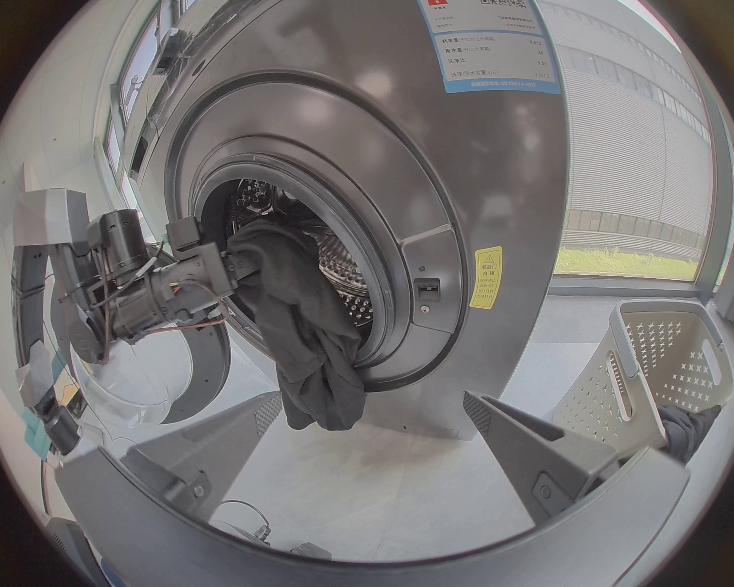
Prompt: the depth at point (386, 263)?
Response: 16.3 cm.

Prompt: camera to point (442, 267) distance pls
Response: 14.6 cm.

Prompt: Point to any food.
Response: I'd need a view that shows the food, and this one doesn't.

